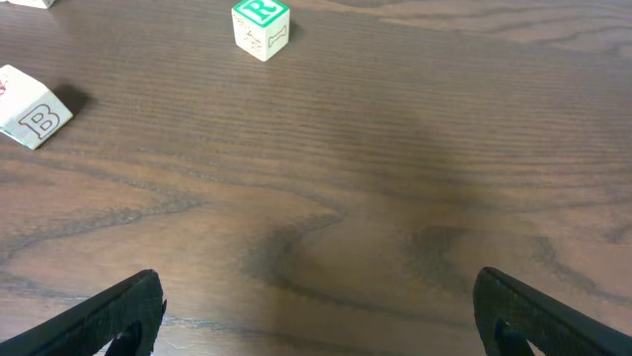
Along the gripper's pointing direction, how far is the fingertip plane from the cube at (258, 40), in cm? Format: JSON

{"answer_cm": 17.2}

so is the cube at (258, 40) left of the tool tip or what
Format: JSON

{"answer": true}

